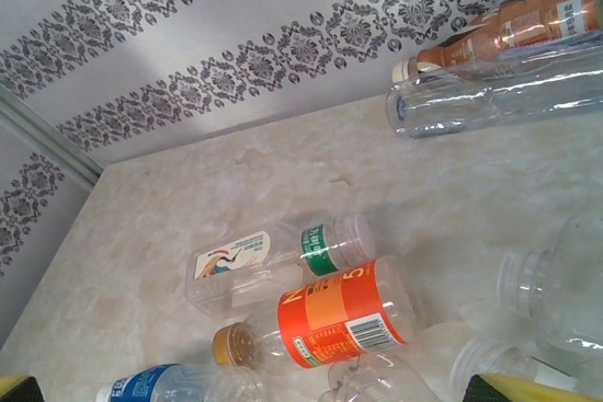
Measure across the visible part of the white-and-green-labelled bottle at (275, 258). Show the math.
Actual size ≈ 16.3 cm
Edge pixels: (185, 292), (367, 225)
Size in the image = √((367 − 185)² + (292 − 225)²) = 194 px
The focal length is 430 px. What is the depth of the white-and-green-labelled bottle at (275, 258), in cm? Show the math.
Distance = focal length × actual size ÷ size in the image = 430 × 16.3 ÷ 194 = 36.1 cm
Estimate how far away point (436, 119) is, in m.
0.374
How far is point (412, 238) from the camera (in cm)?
34.5
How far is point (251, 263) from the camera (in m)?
0.348
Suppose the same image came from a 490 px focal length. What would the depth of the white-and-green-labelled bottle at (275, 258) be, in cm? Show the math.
Distance = focal length × actual size ÷ size in the image = 490 × 16.3 ÷ 194 = 41.2 cm
